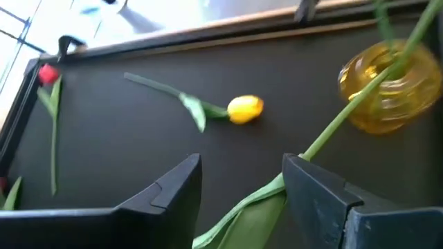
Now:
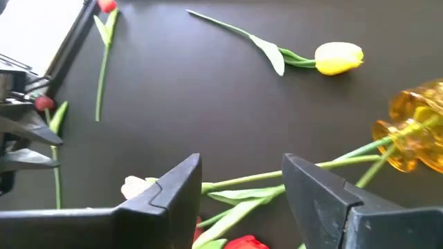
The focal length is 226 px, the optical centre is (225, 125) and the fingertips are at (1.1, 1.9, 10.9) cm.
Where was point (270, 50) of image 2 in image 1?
[195, 106]
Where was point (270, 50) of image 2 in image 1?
[194, 106]
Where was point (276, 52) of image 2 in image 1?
[199, 107]
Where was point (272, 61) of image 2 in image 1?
[196, 117]
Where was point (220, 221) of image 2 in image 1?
out of view
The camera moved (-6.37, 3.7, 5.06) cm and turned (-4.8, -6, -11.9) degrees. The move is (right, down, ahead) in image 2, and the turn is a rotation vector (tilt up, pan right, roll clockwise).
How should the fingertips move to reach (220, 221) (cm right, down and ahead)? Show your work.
Same point in image 1: out of view, so can't triangulate
Depth by eye ≈ 25.0 cm
Right of the camera = (x − centre x) × depth / focal length = (220 − 225) × 25.0 / 226 = -0.6 cm
Down from the camera = (y − centre y) × depth / focal length = (221 − 125) × 25.0 / 226 = 10.6 cm
Offset = (right, down, depth) − fingertips = (-0.6, 10.6, 25.0) − (1.1, 1.9, 10.9) = (-1.7, 8.7, 14.1) cm
Would closing now pinch that exact spot? no
